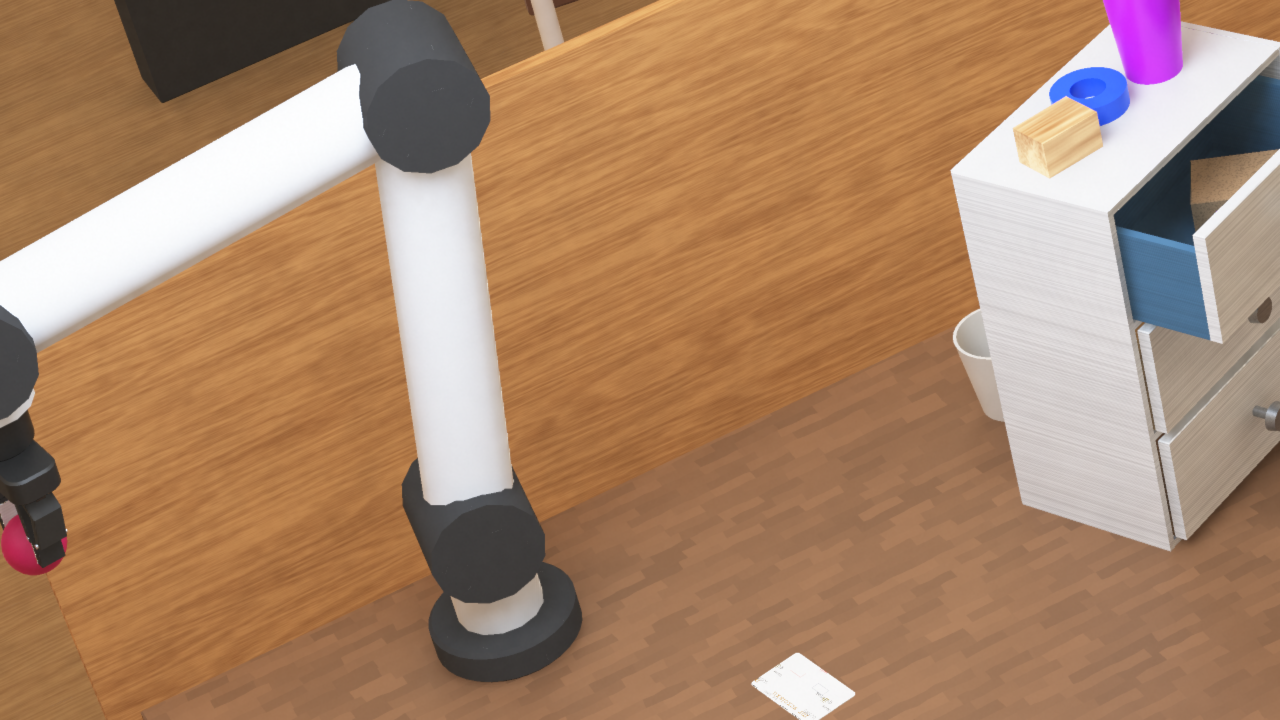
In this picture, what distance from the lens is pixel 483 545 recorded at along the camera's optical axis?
3.290 m

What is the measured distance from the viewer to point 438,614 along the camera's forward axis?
341.2 cm

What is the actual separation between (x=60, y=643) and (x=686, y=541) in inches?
67.91

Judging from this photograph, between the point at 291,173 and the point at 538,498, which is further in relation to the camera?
the point at 538,498

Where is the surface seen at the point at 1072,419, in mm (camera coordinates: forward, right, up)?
(3284, 382, -53)

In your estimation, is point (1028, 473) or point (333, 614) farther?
point (333, 614)

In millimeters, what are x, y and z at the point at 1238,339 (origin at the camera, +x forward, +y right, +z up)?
(3281, 528, 18)

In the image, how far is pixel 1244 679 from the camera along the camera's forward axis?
10.323ft

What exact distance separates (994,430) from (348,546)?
70.9 centimetres

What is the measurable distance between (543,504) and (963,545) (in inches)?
25.20

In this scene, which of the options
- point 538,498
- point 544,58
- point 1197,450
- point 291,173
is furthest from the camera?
point 538,498

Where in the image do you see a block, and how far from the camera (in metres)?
(1058, 137), 3.142 metres

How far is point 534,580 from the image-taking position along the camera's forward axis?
132.77 inches

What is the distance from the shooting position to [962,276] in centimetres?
397.6

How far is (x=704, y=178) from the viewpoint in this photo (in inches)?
148.69

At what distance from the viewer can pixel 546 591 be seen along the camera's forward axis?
3.403m

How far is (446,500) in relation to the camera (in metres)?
3.287

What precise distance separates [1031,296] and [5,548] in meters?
0.912
